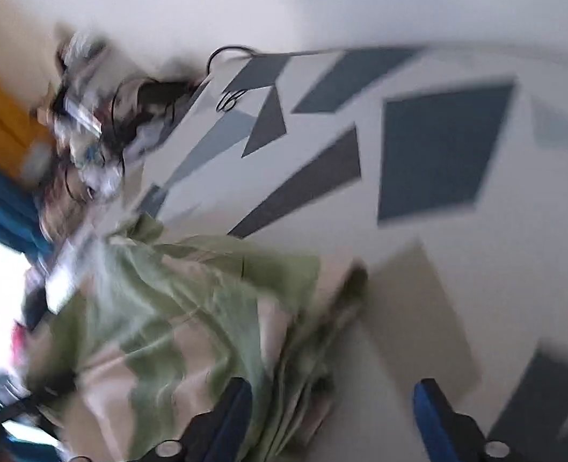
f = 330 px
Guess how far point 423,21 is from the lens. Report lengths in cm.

24.6 cm

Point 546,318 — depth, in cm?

9.8 cm

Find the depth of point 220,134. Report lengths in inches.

14.6 in

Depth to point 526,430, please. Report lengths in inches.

3.1 in

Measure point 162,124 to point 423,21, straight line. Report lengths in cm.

48.5 cm

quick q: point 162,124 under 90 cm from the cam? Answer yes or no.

Yes

